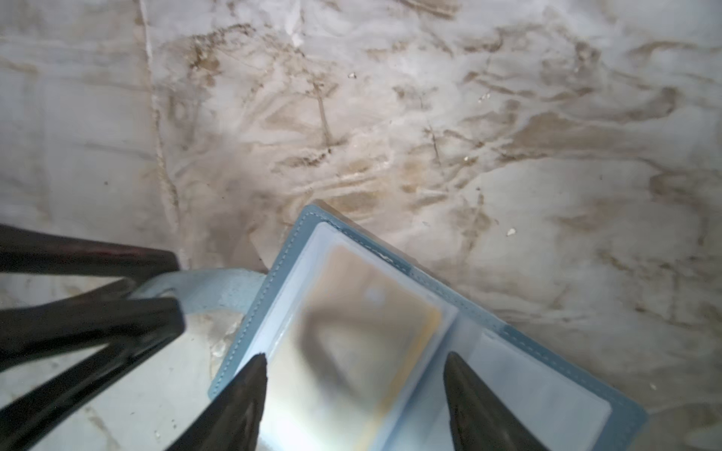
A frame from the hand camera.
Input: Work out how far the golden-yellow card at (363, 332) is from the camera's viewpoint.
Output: around 4.4 inches
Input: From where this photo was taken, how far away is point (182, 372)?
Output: around 5.2 inches
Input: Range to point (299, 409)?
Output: around 4.5 inches
